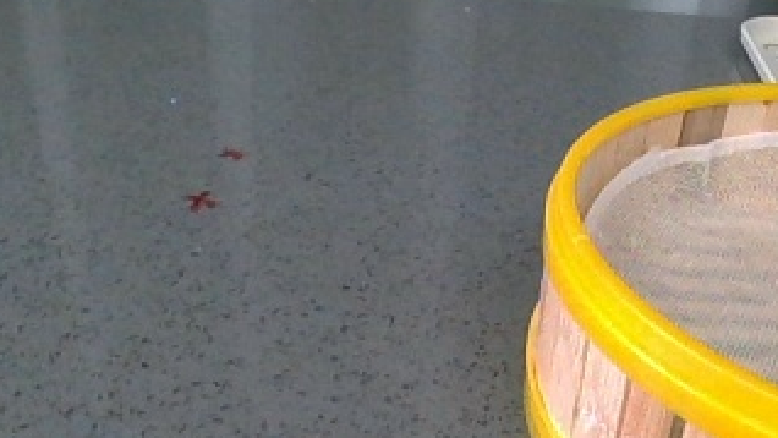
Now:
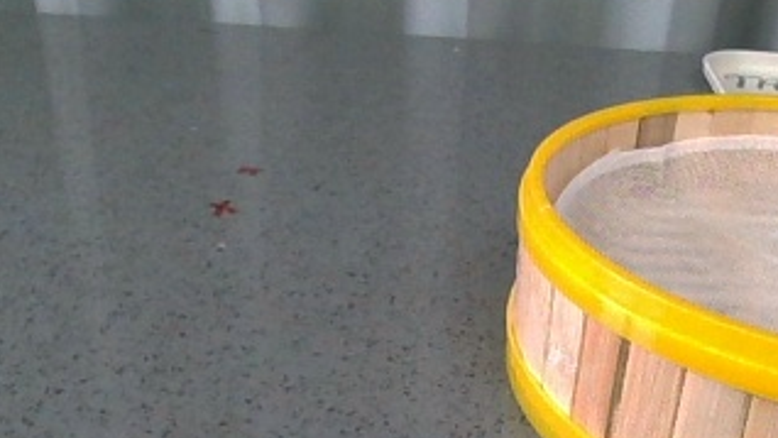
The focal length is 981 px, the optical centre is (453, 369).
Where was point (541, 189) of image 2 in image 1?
[572, 203]
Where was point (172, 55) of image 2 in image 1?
[155, 12]
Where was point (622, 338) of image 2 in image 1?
[675, 415]
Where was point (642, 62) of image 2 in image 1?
[672, 27]
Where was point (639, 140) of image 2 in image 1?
[683, 137]
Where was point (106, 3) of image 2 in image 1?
out of view
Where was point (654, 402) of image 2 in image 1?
out of view
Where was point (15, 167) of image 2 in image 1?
out of view
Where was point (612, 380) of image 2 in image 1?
out of view
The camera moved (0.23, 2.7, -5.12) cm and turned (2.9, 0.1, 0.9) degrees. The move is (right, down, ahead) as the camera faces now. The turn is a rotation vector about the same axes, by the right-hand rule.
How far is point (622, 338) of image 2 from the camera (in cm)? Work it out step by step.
Same point in image 1: (675, 415)
Lens distortion: small
Without the rotation = (675, 415) rotated by (-2.9, -0.1, -0.9) degrees = (675, 461)
Disparity in y = 461 - 338 = 123 px
Pixels from centre = 461 - 369 = 92 px
Depth = (focal length * move down - pixels from centre * move ahead) / disparity = (981 * 2.7 - 92 * (-5.12)) / 123 = (2648.7 - (-471.04)) / 123 = 3119.74 / 123 = 25.4 cm
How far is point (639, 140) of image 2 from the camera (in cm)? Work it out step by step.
Same point in image 1: (683, 137)
Lens distortion: small
Without the rotation = (683, 137) rotated by (-2.9, -0.1, -0.9) degrees = (676, 185)
Disparity in y = 185 - 140 = 45 px
Pixels from centre = 185 - 369 = -184 px
Depth = (focal length * move down - pixels from centre * move ahead) / disparity = (981 * 2.7 - (-184) * (-5.12)) / 45 = (2648.7 - 942.08) / 45 = 1706.62 / 45 = 37.9 cm
